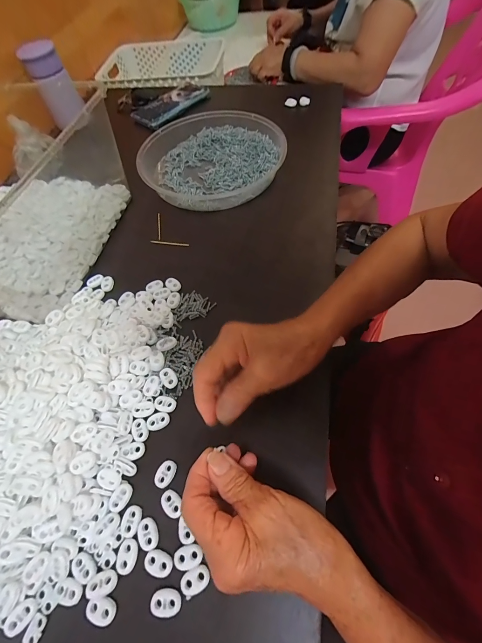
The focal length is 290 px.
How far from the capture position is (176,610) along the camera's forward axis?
0.696ft

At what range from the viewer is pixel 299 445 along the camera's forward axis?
0.882 feet

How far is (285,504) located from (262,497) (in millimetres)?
15

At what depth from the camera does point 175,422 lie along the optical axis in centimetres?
28.5

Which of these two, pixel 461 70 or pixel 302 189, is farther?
pixel 461 70

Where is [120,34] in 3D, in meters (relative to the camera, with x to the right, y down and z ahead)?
(-0.554, -1.314, 1.310)

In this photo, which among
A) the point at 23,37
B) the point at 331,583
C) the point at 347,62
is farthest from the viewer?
the point at 347,62

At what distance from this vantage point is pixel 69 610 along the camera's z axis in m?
0.217

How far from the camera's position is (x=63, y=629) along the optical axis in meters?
0.211

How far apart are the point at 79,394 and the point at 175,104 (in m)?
0.616

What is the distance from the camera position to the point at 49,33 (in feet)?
1.998

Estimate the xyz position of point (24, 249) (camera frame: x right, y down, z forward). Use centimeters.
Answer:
(-30.4, -10.1, 40.0)

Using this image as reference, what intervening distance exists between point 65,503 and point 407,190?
4.366 ft

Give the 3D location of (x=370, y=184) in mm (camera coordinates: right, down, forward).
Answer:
(469, -496, 1033)

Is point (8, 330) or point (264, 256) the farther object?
point (264, 256)

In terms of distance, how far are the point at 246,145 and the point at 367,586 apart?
0.553m

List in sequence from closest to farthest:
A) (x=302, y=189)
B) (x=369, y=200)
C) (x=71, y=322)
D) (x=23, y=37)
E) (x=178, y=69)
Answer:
(x=71, y=322), (x=302, y=189), (x=23, y=37), (x=178, y=69), (x=369, y=200)

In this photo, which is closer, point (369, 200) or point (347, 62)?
point (347, 62)

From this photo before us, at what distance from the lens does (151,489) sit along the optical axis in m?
0.253

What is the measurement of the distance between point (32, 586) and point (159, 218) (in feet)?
1.385

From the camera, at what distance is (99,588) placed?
8.64 inches

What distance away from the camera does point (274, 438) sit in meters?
0.273

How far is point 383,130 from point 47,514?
3.415 ft
